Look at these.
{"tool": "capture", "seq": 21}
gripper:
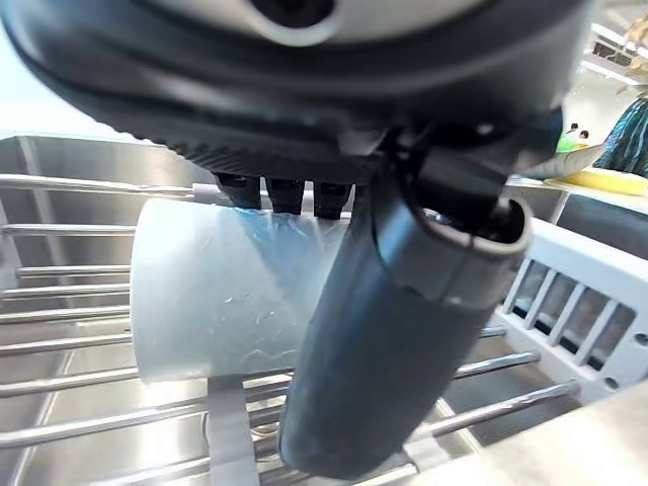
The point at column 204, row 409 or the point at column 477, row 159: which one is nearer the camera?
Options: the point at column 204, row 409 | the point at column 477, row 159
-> the point at column 477, row 159
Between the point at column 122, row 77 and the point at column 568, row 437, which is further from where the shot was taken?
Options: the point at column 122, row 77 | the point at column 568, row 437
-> the point at column 568, row 437
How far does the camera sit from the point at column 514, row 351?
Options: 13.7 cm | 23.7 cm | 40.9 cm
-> 23.7 cm
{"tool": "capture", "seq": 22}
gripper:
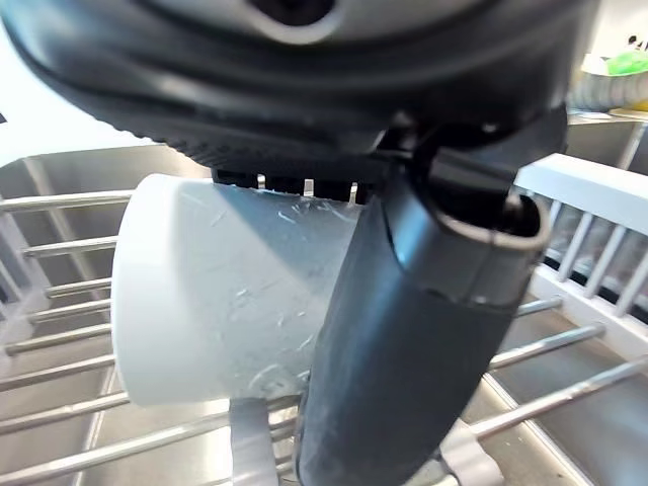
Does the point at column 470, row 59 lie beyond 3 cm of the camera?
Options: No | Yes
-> Yes
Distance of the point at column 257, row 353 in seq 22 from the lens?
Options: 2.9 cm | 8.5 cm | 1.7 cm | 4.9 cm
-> 8.5 cm
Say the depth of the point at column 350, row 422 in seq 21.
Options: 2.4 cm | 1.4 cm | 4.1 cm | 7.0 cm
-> 7.0 cm
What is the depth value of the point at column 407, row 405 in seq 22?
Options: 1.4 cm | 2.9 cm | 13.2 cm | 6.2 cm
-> 6.2 cm
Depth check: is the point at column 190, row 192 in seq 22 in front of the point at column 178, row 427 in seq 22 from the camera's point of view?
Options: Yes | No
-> Yes
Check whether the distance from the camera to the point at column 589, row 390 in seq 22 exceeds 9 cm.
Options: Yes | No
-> Yes
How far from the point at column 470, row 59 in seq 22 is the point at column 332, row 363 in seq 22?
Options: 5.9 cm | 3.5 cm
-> 5.9 cm
